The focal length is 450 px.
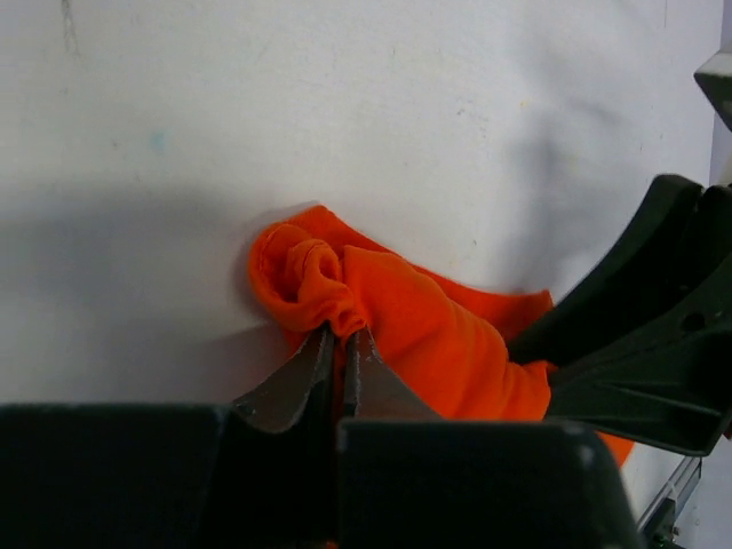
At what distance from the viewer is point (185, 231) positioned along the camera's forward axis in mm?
133

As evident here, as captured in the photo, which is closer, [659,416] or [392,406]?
[392,406]

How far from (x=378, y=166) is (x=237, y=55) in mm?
68

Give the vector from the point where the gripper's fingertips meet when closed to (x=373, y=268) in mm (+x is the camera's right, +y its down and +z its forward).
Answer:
(9, -21, 7)

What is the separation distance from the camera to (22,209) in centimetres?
10.6

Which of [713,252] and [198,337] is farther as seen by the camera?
[713,252]

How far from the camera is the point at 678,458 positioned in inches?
23.98

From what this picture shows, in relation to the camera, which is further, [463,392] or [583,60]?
[583,60]

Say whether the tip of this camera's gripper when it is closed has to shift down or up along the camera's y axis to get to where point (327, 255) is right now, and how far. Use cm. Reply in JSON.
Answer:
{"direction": "up", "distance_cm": 2.5}

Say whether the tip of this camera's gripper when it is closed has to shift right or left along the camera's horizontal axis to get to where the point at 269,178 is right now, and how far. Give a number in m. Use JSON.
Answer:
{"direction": "left", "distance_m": 0.026}

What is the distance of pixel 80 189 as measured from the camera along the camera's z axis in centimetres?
11.4

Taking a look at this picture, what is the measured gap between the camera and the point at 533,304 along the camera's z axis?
10.29 inches

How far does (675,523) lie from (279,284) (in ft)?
2.38

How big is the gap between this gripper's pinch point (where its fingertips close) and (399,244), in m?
0.06

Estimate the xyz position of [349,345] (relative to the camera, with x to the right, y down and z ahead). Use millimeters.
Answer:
(-4, 18, 120)

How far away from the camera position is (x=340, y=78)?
16.7cm

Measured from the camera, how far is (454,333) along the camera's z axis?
0.554 ft

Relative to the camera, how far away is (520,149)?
10.21 inches

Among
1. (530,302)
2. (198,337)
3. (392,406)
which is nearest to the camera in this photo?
(392,406)

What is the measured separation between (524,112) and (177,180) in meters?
0.21

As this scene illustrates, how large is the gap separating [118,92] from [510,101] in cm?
20.3

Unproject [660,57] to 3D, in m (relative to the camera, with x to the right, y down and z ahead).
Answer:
(0.281, -0.208, 0.419)

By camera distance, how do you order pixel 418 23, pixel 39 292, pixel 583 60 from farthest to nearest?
pixel 583 60, pixel 418 23, pixel 39 292

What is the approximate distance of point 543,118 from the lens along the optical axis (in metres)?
0.28

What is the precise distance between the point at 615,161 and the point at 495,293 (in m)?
0.21

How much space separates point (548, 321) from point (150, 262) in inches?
7.18

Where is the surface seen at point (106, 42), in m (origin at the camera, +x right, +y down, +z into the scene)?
(-0.067, -0.061, 0.115)
